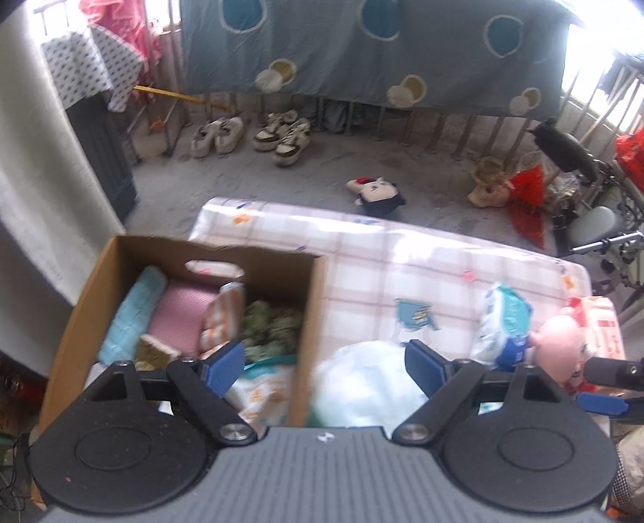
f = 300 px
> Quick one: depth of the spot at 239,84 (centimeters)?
116.1
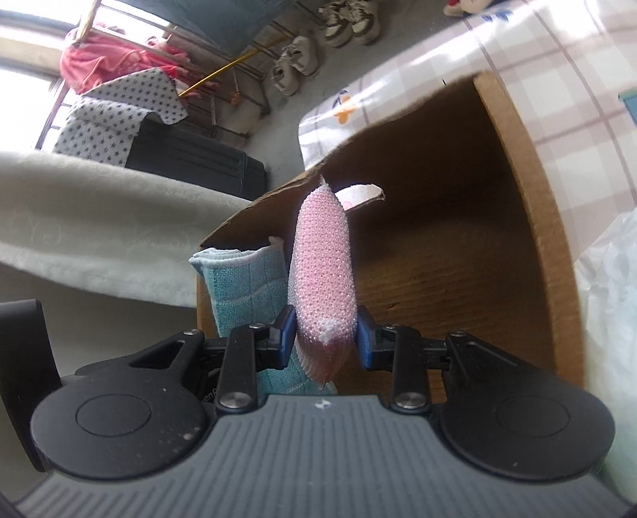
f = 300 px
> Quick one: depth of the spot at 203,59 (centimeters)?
128.7
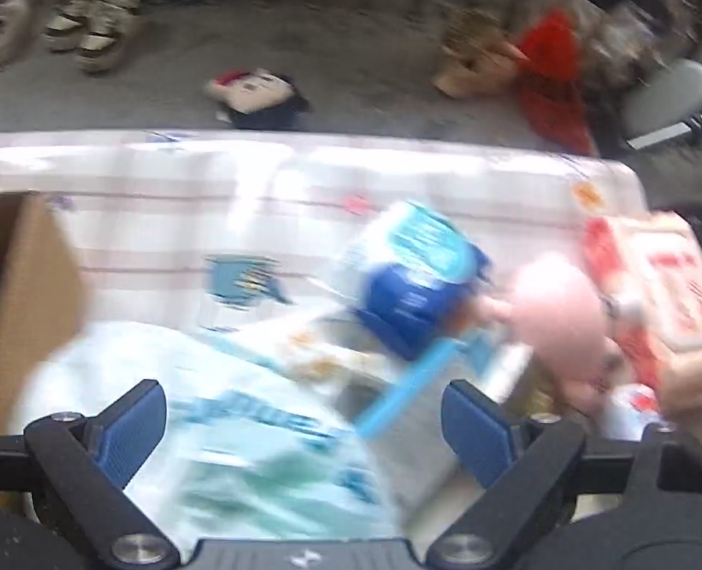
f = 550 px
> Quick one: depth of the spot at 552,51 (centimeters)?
114.4
